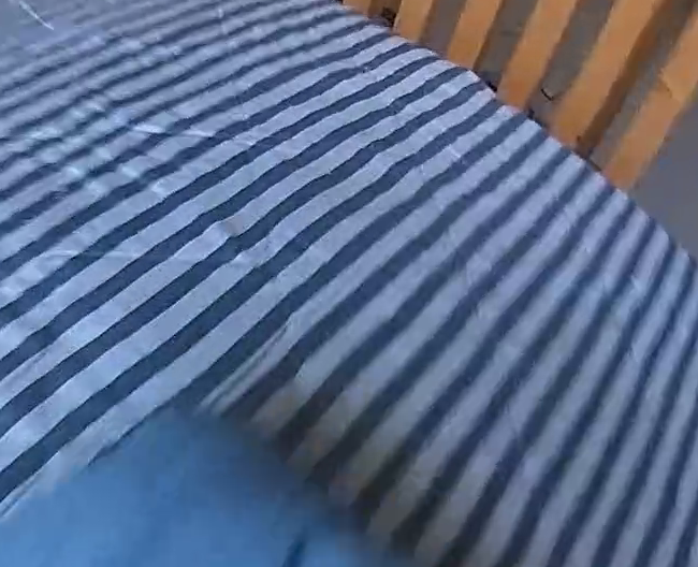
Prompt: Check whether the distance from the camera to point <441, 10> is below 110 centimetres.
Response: Yep.

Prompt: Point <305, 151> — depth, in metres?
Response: About 0.411 metres.

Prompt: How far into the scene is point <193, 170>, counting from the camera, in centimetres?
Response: About 36.9 centimetres.

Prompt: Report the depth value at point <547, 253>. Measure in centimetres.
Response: About 41.6 centimetres.

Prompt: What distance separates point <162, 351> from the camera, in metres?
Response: About 0.279 metres.

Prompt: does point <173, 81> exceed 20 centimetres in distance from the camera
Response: Yep.

